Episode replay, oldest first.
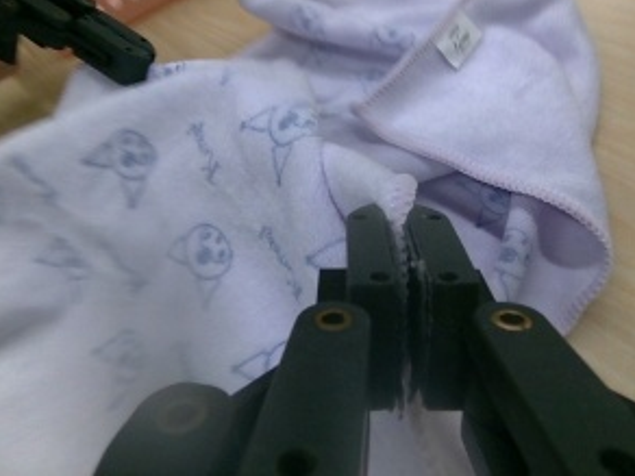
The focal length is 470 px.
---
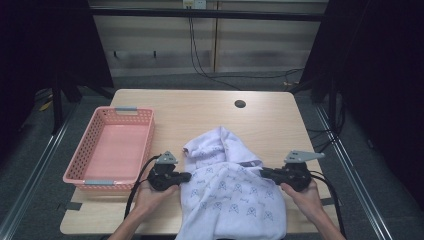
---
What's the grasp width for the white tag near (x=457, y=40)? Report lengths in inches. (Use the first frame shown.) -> A grasp on the white tag near (x=457, y=40) requires a jaw opening of about 0.7 inches.
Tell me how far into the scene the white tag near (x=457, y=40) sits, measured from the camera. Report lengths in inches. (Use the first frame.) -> The distance from the camera to the white tag near (x=457, y=40) is 9.0 inches.
